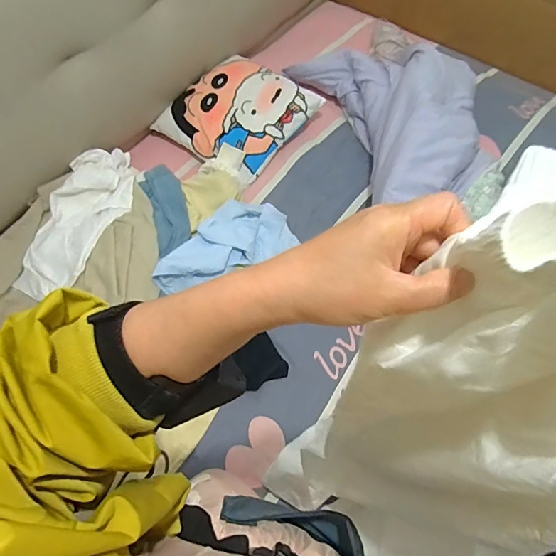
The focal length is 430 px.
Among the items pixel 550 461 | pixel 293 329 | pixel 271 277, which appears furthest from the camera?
pixel 293 329

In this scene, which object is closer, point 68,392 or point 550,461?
point 68,392

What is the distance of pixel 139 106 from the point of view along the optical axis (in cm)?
126.4

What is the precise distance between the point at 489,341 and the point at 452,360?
2.8 cm

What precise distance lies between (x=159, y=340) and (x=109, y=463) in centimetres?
8.7

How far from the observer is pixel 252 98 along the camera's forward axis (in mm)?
1269

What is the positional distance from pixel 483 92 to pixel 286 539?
153.2cm

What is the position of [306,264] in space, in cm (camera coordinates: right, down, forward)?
(1.5, -0.7, 23.6)

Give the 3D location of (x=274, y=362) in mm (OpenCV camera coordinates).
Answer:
(-7, 193, 977)

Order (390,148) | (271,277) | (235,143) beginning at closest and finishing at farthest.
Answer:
(271,277)
(390,148)
(235,143)

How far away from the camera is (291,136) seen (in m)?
1.316

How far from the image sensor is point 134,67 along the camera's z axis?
1.182 m

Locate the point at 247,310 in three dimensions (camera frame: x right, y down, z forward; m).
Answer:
(-0.017, 0.018, 0.239)

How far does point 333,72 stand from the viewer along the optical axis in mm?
1334

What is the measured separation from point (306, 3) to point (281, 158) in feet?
2.581

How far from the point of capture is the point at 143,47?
117.1cm

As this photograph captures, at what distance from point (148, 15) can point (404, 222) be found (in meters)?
1.196

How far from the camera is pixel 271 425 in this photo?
0.926m

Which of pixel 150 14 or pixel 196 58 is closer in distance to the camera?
pixel 150 14

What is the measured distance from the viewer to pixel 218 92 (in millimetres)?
1279

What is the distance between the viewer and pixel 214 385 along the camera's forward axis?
0.309 meters

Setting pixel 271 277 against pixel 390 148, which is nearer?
pixel 271 277

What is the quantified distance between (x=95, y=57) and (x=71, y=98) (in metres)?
0.118
